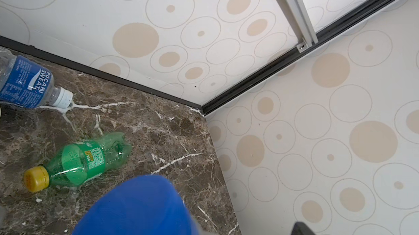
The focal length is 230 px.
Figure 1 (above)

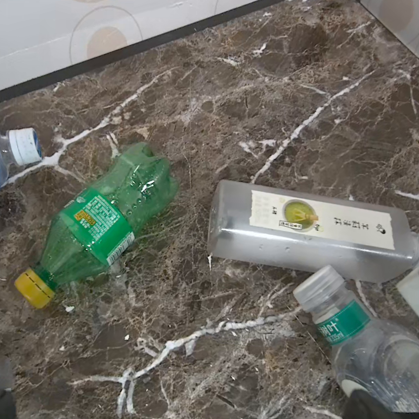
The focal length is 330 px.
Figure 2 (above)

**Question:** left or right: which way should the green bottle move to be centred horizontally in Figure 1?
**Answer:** right

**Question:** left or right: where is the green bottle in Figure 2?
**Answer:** left

